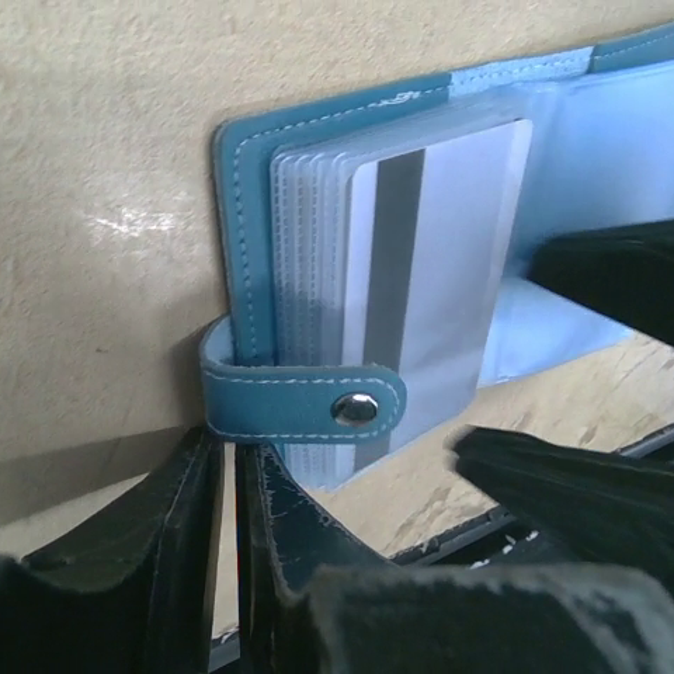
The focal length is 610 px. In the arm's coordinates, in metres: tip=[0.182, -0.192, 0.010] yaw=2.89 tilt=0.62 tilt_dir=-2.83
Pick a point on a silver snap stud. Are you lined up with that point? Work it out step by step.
Silver snap stud: at (357, 407)
Where the gripper would land if lowered straight down: (219, 428)
Gap right in the picture ≈ 0.016 m
Gap up in the picture ≈ 0.021 m
Picture right, in the arm's axes = (cos(yaw), sin(yaw)) = (cos(2.89), sin(2.89)) = (-0.969, 0.249)
Picture up, in the arm's axes = (-sin(yaw), cos(yaw)) = (-0.249, -0.969)
Move = gap right * picture right + gap up * picture up = 0.016 * (-0.969, 0.249) + 0.021 * (-0.249, -0.969) = (-0.021, -0.016) m
Goal = tip + move = (0.182, -0.192) + (-0.021, -0.016) = (0.161, -0.208) m
Length of the move = sqrt((-0.021)^2 + (-0.016)^2) = 0.026 m
Lined up (within 0.02 m)? 0.026 >= 0.02, so no
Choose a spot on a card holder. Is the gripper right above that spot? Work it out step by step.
Card holder: at (278, 403)
Where the gripper would land if lowered straight down: (219, 428)
Gap right in the picture ≈ 0.002 m
Gap up in the picture ≈ 0.021 m
Picture right, in the arm's axes = (cos(yaw), sin(yaw)) = (cos(2.89), sin(2.89)) = (-0.969, 0.249)
Picture up, in the arm's axes = (-sin(yaw), cos(yaw)) = (-0.249, -0.969)
Move = gap right * picture right + gap up * picture up = 0.002 * (-0.969, 0.249) + 0.021 * (-0.249, -0.969) = (-0.007, -0.020) m
Goal = tip + move = (0.182, -0.192) + (-0.007, -0.020) = (0.175, -0.212) m
Length of the move = sqrt((-0.007)^2 + (-0.020)^2) = 0.021 m
Lined up (within 0.02 m)? 0.021 >= 0.02, so no
